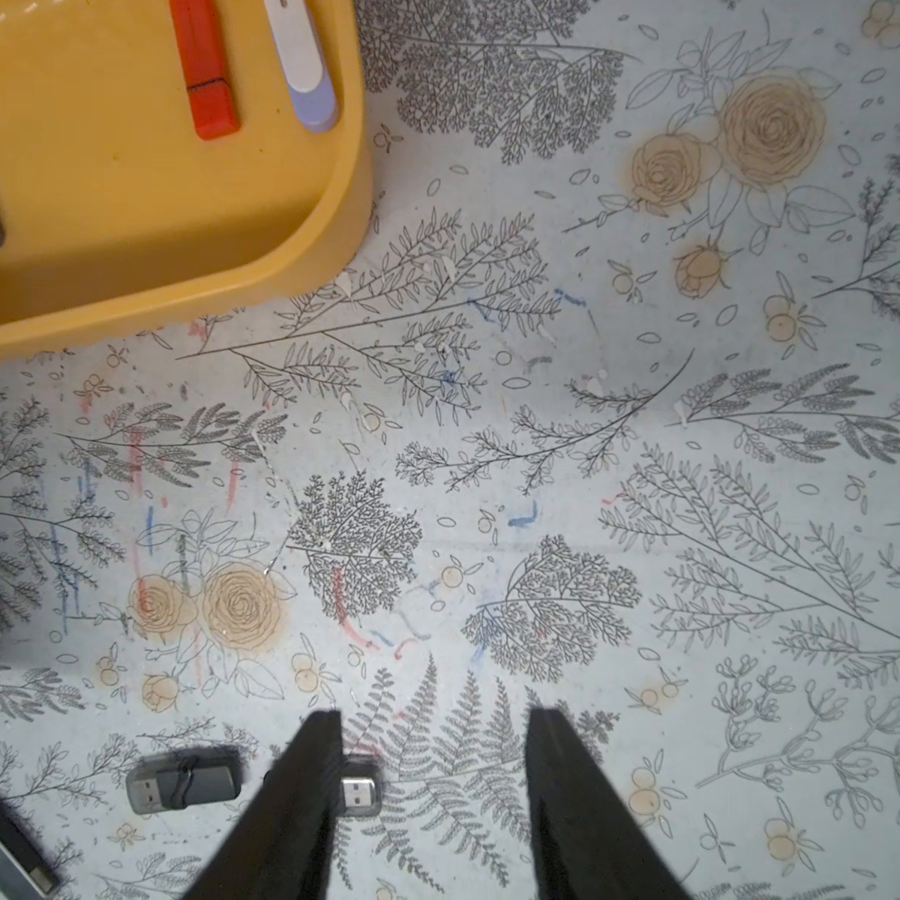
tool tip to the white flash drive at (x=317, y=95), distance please 21.9 centimeters away.
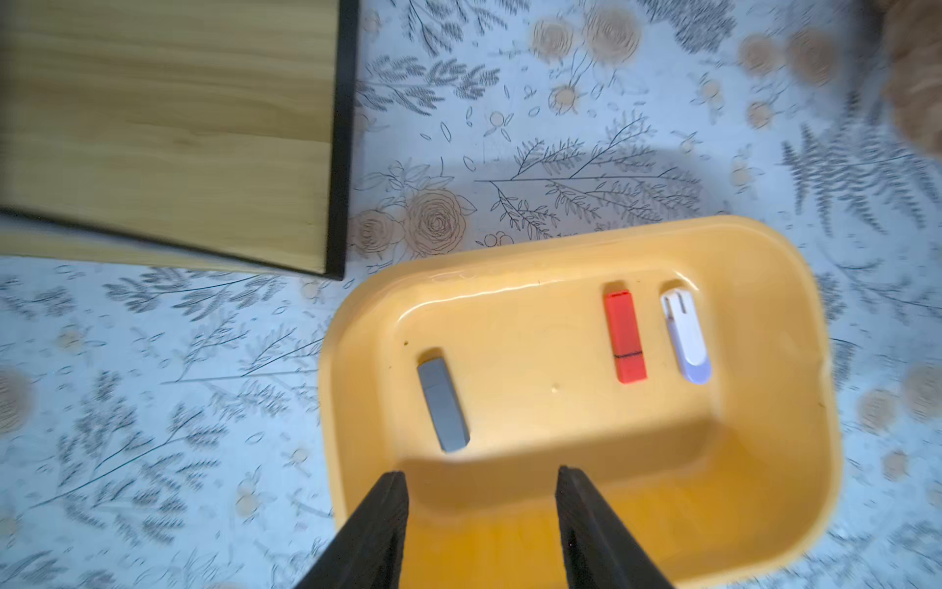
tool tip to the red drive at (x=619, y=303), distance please 15.5 centimeters away.
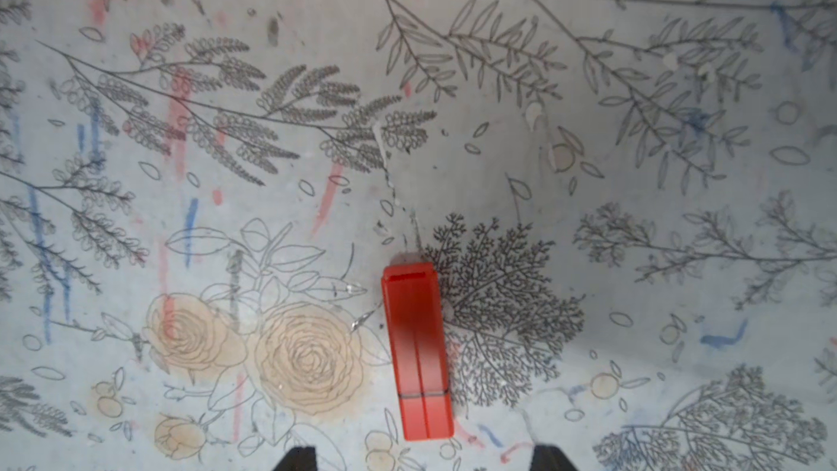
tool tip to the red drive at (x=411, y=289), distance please 4.4 centimeters away.
